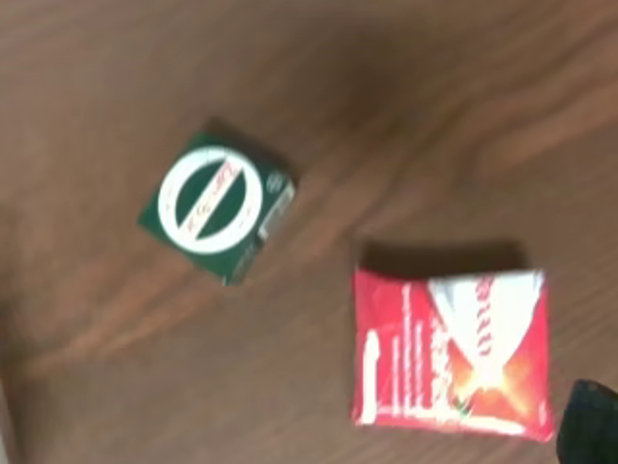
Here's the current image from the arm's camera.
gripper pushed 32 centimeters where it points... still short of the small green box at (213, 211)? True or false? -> False
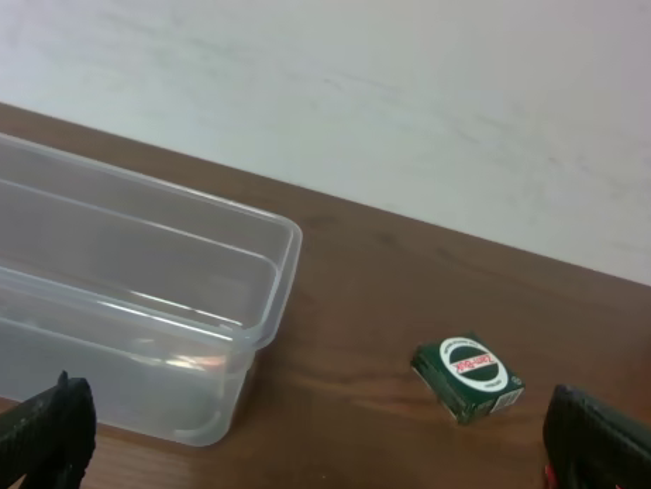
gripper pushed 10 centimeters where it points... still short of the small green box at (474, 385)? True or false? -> True
